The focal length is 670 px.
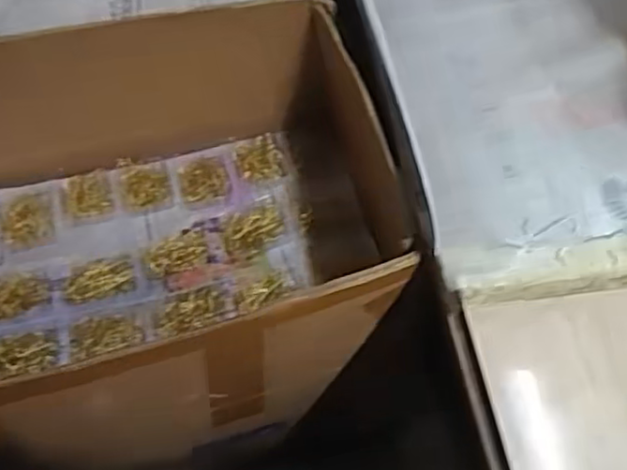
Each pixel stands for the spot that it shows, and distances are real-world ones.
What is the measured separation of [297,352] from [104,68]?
13.83 inches

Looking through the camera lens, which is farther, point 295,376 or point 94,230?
point 94,230

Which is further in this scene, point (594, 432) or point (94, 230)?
point (94, 230)

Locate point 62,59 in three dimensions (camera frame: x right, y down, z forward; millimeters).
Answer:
(-246, -172, 657)

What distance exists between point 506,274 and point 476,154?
0.351 ft

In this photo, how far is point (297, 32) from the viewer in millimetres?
683

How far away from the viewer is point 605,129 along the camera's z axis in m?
0.54

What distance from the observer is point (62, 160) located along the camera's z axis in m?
0.76

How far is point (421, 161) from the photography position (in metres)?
0.53

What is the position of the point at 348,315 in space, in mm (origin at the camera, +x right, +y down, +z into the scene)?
(28, 64, 528)

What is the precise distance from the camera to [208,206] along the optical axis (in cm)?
76.0

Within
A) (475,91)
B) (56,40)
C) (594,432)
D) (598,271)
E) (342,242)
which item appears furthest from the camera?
(342,242)

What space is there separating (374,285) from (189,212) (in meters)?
0.32

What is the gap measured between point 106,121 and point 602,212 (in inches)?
20.01

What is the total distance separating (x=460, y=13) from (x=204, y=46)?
25.4 cm

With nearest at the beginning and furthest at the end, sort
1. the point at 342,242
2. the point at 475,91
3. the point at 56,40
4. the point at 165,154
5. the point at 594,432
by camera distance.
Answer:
1. the point at 594,432
2. the point at 475,91
3. the point at 56,40
4. the point at 342,242
5. the point at 165,154

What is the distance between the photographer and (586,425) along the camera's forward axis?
41.4 cm

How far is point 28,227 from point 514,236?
0.52 m

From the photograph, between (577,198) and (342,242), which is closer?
(577,198)

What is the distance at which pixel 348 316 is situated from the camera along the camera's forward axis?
0.53 meters

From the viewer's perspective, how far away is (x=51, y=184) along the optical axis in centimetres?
77.1

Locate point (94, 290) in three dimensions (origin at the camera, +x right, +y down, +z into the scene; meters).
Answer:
(-0.229, 0.058, 0.697)

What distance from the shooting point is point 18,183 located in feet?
2.54
